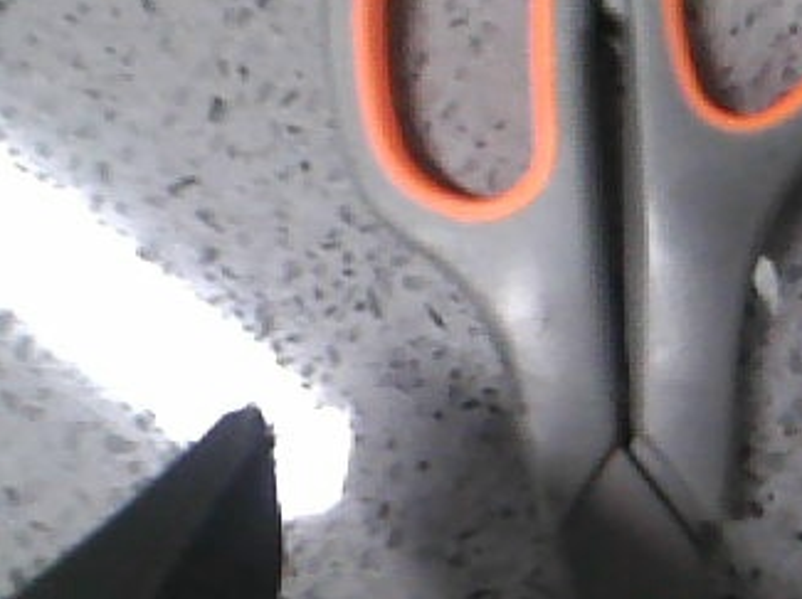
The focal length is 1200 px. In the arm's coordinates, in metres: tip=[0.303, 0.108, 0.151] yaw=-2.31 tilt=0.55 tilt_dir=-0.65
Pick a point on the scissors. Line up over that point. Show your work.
Scissors: pixel (608, 272)
Where the gripper would land: (578, 469)
Offset right in the picture ≈ 0.005 m
Offset up in the picture ≈ 0.023 m
Picture right, in the arm's axes = (cos(yaw), sin(yaw)) = (cos(-2.31), sin(-2.31)) = (-0.674, -0.739)
Picture up, in the arm's axes = (-sin(yaw), cos(yaw)) = (0.739, -0.674)
Move = offset right × picture right + offset up × picture up = 0.005 × (-0.674, -0.739) + 0.023 × (0.739, -0.674) = (0.014, -0.019) m
New position = tip + move = (0.303, 0.108) + (0.014, -0.019) = (0.317, 0.089) m
Length of the move = √(0.014² + (-0.019)²) = 0.024 m
Lined up already (within 0.02 m)? 0.024 ≥ 0.02, so no
